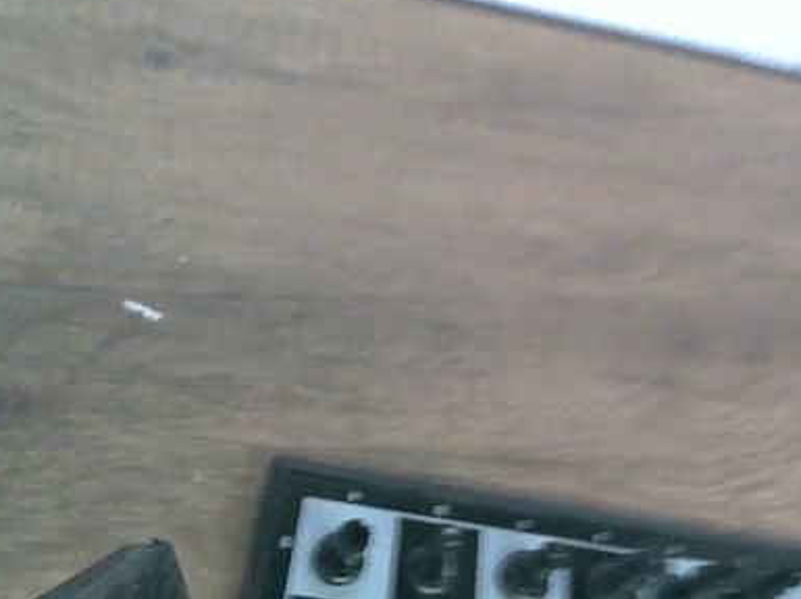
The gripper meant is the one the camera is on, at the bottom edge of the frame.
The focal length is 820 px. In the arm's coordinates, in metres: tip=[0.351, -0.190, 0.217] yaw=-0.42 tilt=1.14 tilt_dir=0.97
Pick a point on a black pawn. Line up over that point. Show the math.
Black pawn: at (338, 556)
Where the gripper would land: below the picture
Error right in the picture ≈ 0.005 m
Error up in the picture ≈ 0.067 m
Picture right, in the arm's axes = (cos(yaw), sin(yaw)) = (cos(-0.42), sin(-0.42)) = (0.913, -0.408)
Picture up, in the arm's axes = (-sin(yaw), cos(yaw)) = (0.408, 0.913)
Move = error right × picture right + error up × picture up = 0.005 × (0.913, -0.408) + 0.067 × (0.408, 0.913) = (0.032, 0.059) m
New position = tip + move = (0.351, -0.190) + (0.032, 0.059) = (0.383, -0.131) m
Length of the move = √(0.032² + 0.059²) = 0.067 m
Lined up to begin with (within 0.02 m)? 0.067 ≥ 0.02, so no
